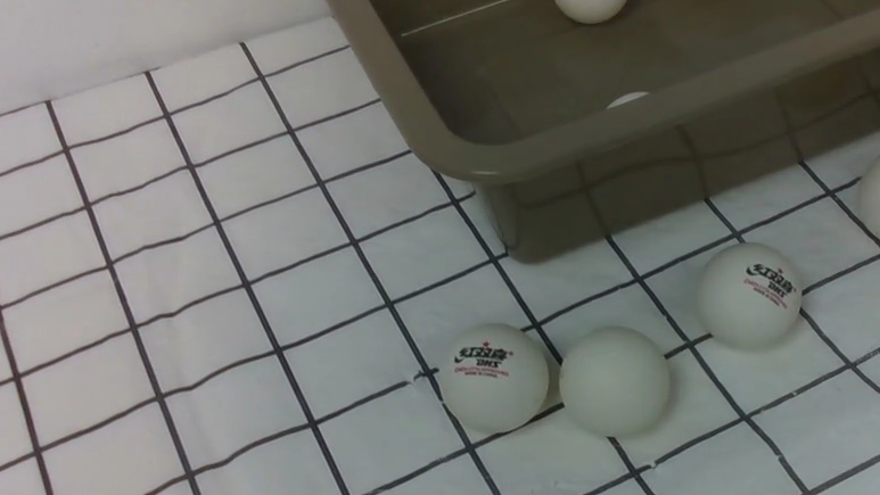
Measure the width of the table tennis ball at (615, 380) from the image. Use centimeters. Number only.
3.9
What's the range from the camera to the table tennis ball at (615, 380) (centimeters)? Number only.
35.4
